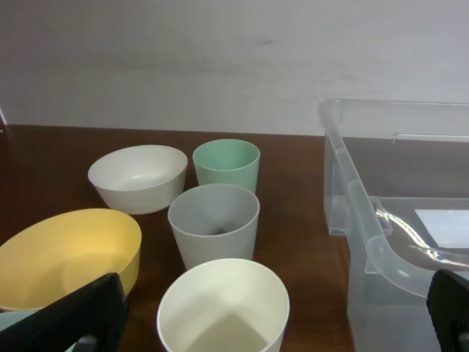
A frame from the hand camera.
### If this picture were projected onto a translucent screen, which side would the white bowl at pixel x=137, y=175 be on for someone watching from behind it: right or left?
right

### If someone accidentally deleted half the image and the white bowl at pixel x=137, y=175 vanished, which half went, right or left?
left

